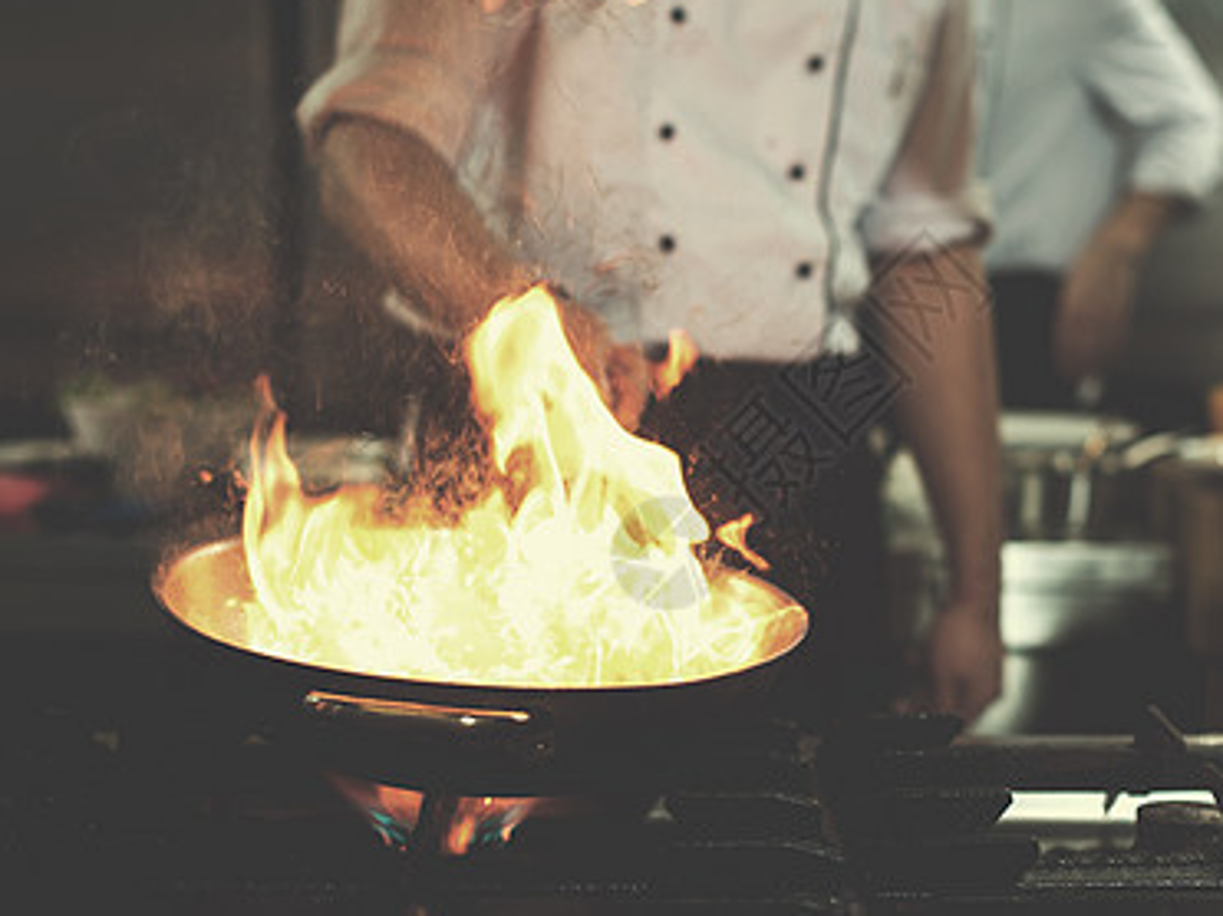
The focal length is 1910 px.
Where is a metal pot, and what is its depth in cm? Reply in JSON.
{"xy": [426, 713], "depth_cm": 94.8}
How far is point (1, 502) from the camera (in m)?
1.640
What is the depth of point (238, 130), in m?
1.252
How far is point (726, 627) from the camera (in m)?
1.091
